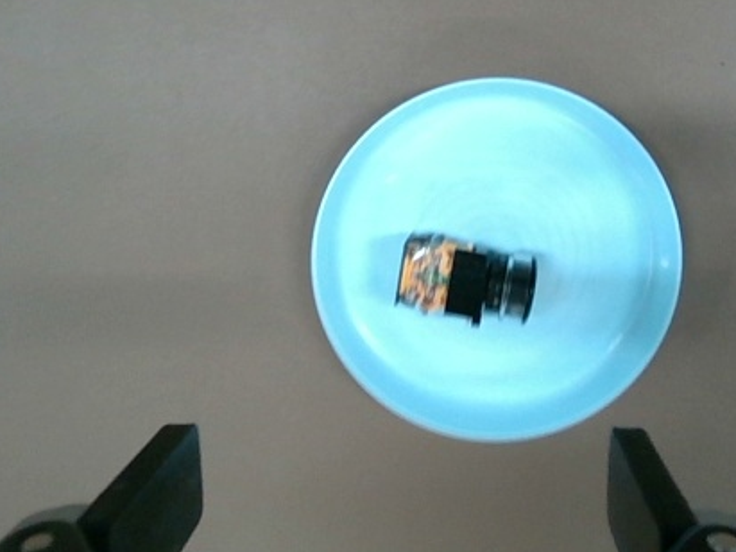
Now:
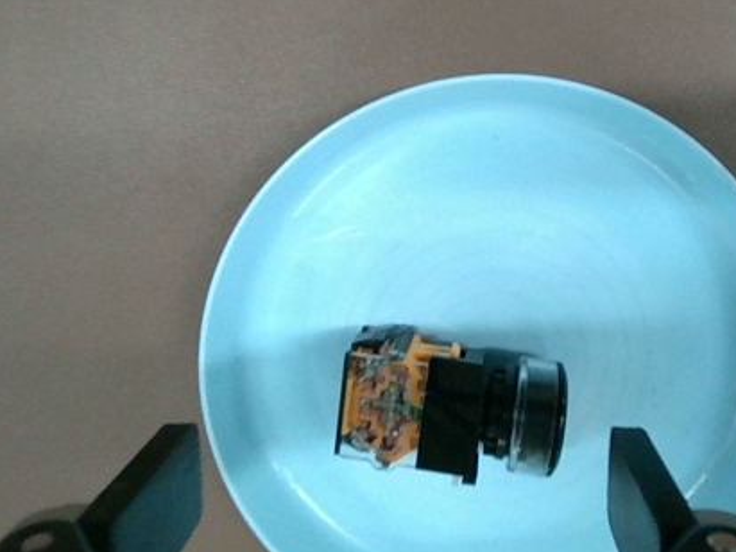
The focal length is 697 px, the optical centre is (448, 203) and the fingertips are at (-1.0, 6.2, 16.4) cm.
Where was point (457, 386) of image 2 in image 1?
[470, 267]
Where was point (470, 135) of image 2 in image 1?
[485, 116]
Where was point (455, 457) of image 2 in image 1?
[468, 308]
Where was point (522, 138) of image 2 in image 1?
[518, 120]
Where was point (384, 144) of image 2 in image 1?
[431, 119]
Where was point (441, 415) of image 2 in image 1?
[460, 283]
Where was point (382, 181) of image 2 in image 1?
[428, 143]
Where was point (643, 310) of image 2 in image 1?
[588, 231]
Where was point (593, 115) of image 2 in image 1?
[562, 107]
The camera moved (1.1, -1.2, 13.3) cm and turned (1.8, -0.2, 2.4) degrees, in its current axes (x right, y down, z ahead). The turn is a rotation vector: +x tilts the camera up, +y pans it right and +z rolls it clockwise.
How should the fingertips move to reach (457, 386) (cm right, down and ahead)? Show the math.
Match in image 1: (470, 267)
Lens distortion: small
Without the rotation = (470, 267) rotated by (-1.8, 0.2, -2.4) degrees = (476, 288)
Shift in y = 288 - 386 = -98 px
Pixels from centre = 288 - 203 = 85 px
Depth = (focal length * move down - pixels from centre * move ahead) / shift = (697 * (-1.2) - 85 * 13.3) / (-98) = (-836.4 - 1130.5) / (-98) = -1966.9 / (-98) = 20.1 cm
Right of the camera = (x - centre x) * depth / focal length = (457 - 448) * 20.1 / 697 = 0.3 cm
Down from the camera = (y - centre y) * depth / focal length = (386 - 203) * 20.1 / 697 = 5.3 cm
From the fingertips = (right, down, depth) - fingertips = (0.3, 5.3, 20.1) - (-1.0, 6.2, 16.4) = (1.3, -0.9, 3.7) cm
If I closed now, would that point be between the fingertips? no
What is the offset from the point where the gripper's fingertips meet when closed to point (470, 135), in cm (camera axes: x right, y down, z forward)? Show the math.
Match in image 1: (485, 116)
Lens distortion: small, but there's too little parallax to triangulate reliably
Estimated depth ≈ 21.4 cm
Right of the camera = (x - centre x) * depth / focal length = (470 - 448) * 21.4 / 697 = 0.7 cm
Down from the camera = (y - centre y) * depth / focal length = (135 - 203) * 21.4 / 697 = -2.1 cm
From the fingertips = (right, down, depth) - fingertips = (0.7, -2.1, 21.4) - (-1.0, 6.2, 16.4) = (1.7, -8.3, 5.0) cm
If I closed now, would that point be between the fingertips? no
